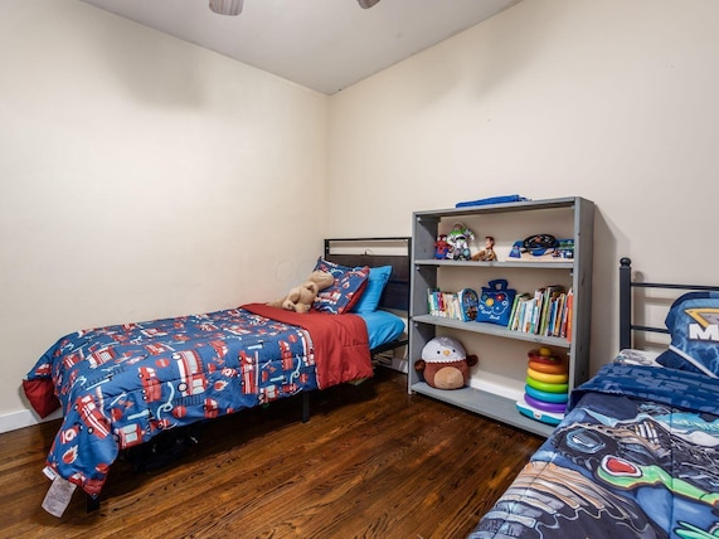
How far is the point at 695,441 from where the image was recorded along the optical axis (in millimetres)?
990

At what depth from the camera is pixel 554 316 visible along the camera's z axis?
201 centimetres

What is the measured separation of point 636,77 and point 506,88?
0.70m

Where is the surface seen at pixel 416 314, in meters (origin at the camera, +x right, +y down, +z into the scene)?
(0.40, 0.32, 2.61)

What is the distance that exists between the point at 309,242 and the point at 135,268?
4.98 ft

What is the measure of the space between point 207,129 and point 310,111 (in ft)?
3.55

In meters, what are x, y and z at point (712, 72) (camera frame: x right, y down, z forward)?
(1.64, -0.92, 1.71)

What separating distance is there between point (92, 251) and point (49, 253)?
0.70 feet

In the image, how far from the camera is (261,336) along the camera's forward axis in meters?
2.04

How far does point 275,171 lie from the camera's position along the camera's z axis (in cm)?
323

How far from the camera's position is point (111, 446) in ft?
4.57

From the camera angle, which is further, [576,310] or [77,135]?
[77,135]

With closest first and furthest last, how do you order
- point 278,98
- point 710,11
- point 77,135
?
point 710,11
point 77,135
point 278,98

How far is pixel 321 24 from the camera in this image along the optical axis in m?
2.46

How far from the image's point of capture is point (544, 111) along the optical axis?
7.32 ft

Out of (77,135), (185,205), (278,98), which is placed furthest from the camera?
(278,98)

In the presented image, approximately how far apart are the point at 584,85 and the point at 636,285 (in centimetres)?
115

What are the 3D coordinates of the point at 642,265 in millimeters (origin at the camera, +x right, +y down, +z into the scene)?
(1467, -24, 1907)

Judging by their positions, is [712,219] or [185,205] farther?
[185,205]

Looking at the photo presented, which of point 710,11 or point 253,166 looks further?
point 253,166

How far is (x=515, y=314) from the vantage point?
2185 mm

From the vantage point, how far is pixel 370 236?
3.27 metres

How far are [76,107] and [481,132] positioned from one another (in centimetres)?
262
